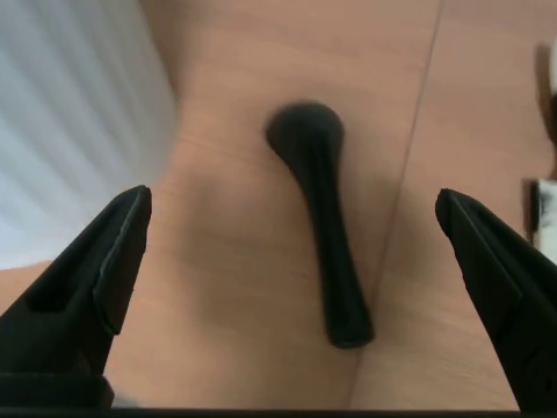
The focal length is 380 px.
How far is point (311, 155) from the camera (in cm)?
20.4
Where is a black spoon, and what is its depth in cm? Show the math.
Pixel: (319, 221)
Edges: (295, 104), (369, 342)
Span in the image = √((369 − 295)² + (342 − 104)²) = 249 px
True span ≈ 13.3 cm
Depth = focal length × true span ÷ span in the image = 380 × 13.3 ÷ 249 = 20.3 cm
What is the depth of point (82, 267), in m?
0.086
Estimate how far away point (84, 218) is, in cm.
20.2
